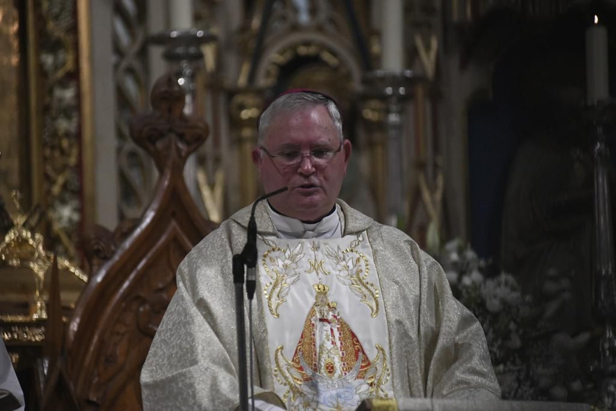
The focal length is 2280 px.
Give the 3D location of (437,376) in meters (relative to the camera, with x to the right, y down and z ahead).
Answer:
(0.39, 0.52, 6.90)

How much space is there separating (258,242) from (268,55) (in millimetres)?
5637

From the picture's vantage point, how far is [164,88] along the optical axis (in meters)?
8.12

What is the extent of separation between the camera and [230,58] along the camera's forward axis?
42.6 ft

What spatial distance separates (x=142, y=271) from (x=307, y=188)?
3.88 feet

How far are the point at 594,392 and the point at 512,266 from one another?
1.42m

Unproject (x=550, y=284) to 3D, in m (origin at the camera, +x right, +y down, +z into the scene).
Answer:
(0.88, 0.29, 8.29)

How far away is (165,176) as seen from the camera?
8.11m

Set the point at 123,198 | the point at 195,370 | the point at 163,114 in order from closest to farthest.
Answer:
1. the point at 195,370
2. the point at 163,114
3. the point at 123,198

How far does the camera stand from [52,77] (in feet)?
36.2

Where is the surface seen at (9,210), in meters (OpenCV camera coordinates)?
(-1.22, 0.02, 9.33)

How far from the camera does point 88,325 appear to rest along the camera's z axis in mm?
7715

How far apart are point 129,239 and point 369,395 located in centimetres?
145

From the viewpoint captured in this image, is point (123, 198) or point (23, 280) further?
point (123, 198)

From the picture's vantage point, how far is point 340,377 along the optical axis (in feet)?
22.2

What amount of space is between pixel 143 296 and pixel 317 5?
519 cm

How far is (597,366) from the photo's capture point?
7531 mm

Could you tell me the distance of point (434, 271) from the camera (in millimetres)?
7281

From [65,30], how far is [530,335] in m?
3.58

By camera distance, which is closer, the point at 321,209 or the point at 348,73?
the point at 321,209

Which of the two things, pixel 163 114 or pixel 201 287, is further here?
pixel 163 114

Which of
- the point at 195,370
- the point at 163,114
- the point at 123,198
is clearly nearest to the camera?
the point at 195,370

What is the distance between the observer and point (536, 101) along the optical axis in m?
8.81
